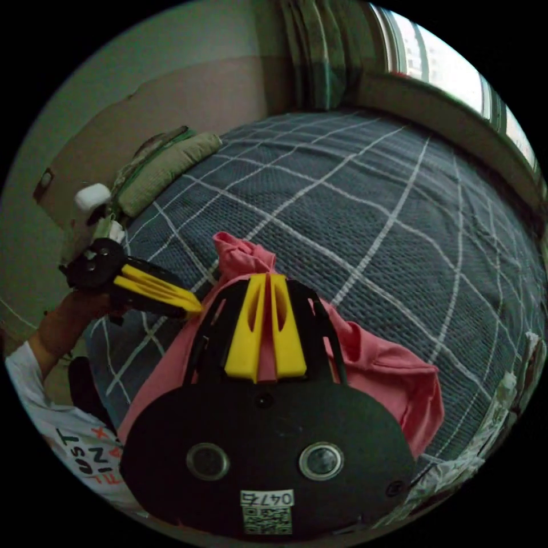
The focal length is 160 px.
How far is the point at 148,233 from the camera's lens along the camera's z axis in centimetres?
37.8

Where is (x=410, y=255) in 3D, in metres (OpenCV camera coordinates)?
(0.234, -0.040, 0.220)

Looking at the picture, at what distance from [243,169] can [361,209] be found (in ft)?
1.18

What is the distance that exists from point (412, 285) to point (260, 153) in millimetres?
582

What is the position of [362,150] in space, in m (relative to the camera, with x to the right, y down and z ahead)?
(0.290, -0.426, 0.385)

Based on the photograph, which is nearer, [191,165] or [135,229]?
[135,229]

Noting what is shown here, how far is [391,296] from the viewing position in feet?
0.66

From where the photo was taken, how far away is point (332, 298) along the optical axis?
0.22 metres

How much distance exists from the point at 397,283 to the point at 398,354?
10.6 centimetres

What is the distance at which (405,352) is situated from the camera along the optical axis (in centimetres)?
15.2

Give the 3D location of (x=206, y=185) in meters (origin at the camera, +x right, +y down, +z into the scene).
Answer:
(-0.211, -0.282, 0.415)

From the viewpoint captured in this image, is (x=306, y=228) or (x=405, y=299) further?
(x=306, y=228)

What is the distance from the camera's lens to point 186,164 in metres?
0.48

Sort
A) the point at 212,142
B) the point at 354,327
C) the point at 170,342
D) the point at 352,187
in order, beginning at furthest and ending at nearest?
the point at 212,142, the point at 352,187, the point at 170,342, the point at 354,327

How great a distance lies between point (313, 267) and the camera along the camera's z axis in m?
0.24

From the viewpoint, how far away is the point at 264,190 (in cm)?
34.2

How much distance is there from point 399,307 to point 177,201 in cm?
61.2

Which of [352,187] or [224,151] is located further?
[224,151]

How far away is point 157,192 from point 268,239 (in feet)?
1.78

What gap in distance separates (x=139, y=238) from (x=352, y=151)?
725mm

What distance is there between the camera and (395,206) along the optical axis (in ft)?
0.87

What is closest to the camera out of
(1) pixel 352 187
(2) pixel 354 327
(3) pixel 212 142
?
(2) pixel 354 327

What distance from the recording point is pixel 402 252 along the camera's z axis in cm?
22.5
